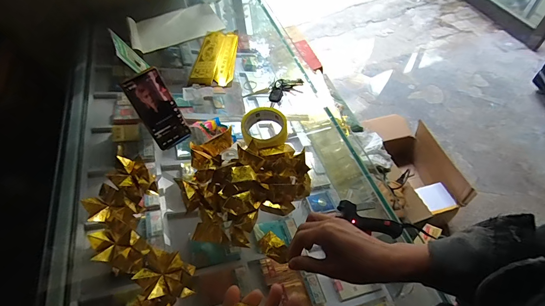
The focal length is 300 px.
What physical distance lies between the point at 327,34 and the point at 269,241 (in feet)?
6.852

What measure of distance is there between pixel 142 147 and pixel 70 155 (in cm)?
15.9

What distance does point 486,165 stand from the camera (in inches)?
57.22

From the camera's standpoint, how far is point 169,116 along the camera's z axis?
61.4cm

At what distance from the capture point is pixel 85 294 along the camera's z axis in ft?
1.653

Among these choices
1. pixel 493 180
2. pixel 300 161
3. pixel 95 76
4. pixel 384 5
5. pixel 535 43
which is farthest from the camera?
pixel 384 5

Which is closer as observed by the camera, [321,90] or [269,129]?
[269,129]

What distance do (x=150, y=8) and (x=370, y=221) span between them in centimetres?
103.1

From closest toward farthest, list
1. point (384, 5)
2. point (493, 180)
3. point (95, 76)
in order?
point (95, 76)
point (493, 180)
point (384, 5)

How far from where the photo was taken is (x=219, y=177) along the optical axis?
0.539 metres

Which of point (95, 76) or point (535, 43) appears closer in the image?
point (95, 76)

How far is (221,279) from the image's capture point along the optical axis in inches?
22.59

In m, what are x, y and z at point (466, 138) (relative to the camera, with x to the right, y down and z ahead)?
(1.001, -0.073, 1.546)

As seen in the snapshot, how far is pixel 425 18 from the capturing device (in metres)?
2.154

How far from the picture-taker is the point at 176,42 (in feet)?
2.819

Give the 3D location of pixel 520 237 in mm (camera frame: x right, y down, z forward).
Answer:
(267, 91, 323)

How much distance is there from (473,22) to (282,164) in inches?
88.38

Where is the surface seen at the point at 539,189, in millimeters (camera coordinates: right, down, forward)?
(1243, 169, 1392)

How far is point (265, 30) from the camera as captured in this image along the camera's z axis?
1.227m

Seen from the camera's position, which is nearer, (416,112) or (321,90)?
(321,90)

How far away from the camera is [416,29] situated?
211.9 centimetres

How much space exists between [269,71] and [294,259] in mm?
782

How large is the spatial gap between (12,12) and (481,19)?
2539 mm
